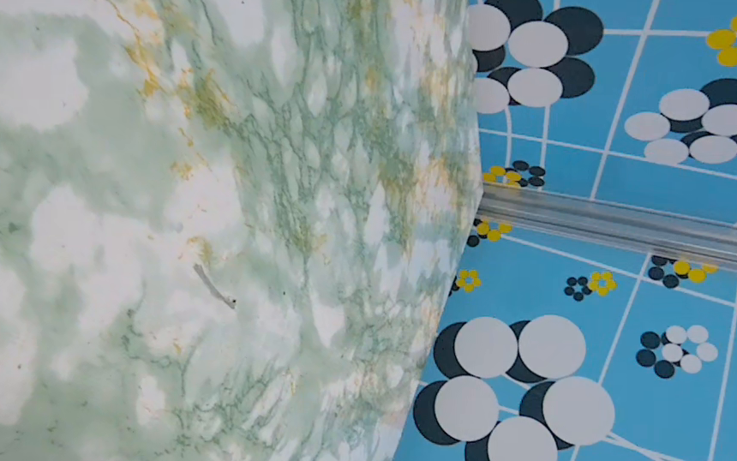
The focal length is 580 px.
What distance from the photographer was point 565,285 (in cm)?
81.7

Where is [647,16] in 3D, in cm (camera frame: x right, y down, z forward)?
(24.3, -17.3, 58.2)

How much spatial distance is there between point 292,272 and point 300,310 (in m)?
0.031

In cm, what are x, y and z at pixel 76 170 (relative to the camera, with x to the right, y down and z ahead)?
(-9.5, -1.8, 17.9)

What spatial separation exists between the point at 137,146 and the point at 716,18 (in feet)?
1.763

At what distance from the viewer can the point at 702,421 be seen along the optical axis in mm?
696

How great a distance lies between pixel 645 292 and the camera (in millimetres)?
788

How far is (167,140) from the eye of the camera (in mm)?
218

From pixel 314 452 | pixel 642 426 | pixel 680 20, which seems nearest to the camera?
pixel 314 452

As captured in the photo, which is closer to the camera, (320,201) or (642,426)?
(320,201)

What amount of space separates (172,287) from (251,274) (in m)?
0.062

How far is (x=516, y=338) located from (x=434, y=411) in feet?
0.471

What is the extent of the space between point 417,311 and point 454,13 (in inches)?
11.19

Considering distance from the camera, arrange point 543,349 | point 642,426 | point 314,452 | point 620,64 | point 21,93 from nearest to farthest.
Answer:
1. point 21,93
2. point 314,452
3. point 620,64
4. point 642,426
5. point 543,349

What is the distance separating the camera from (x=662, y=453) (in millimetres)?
687

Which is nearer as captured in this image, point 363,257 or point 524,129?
point 363,257

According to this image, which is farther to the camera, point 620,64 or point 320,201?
point 620,64

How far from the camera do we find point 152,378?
232 mm

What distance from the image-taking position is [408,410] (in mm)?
732

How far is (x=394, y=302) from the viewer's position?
0.555 metres

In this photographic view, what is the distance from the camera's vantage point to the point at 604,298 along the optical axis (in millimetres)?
795

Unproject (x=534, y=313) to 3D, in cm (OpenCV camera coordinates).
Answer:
(21.8, 11.1, 80.7)

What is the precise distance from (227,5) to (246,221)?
9.0 cm
